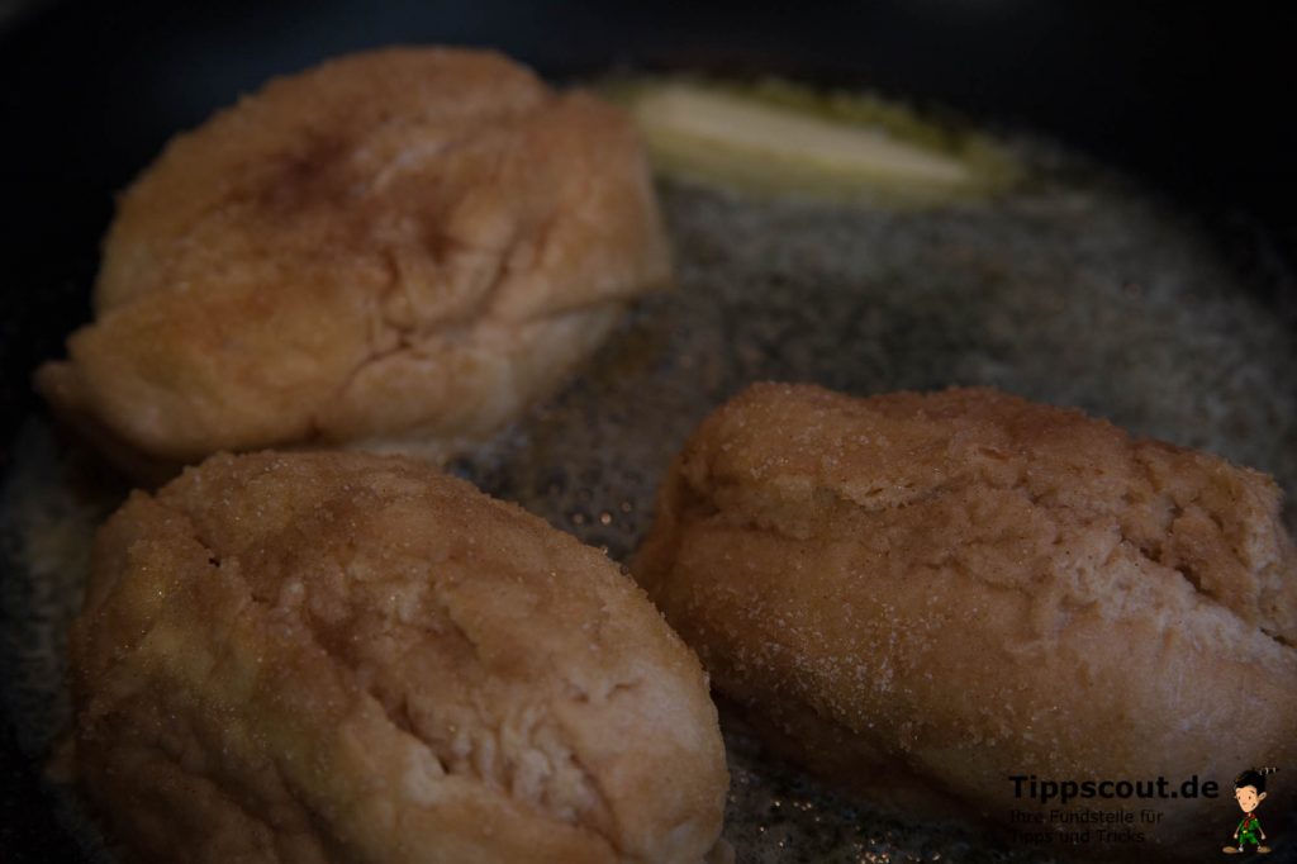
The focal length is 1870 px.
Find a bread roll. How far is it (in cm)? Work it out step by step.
Pixel: (381, 677)
Edge pixels: (75, 625), (718, 739)
Apparent size = sqrt((718 - 75)^2 + (739 - 625)^2) = 653 px
Actual size: about 7.9 cm
Depth = focal length * actual size / apparent size = 1870 * 7.9 / 653 = 22.6 cm
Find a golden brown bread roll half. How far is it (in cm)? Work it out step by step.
Pixel: (360, 261)
Edge pixels: (38, 375), (645, 167)
Apparent size = sqrt((645 - 38)^2 + (375 - 167)^2) = 642 px
Actual size: about 10.0 cm
Depth = focal length * actual size / apparent size = 1870 * 10.0 / 642 = 29.1 cm
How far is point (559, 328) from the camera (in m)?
0.306
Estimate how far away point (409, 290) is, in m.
0.284
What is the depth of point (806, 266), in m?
0.348
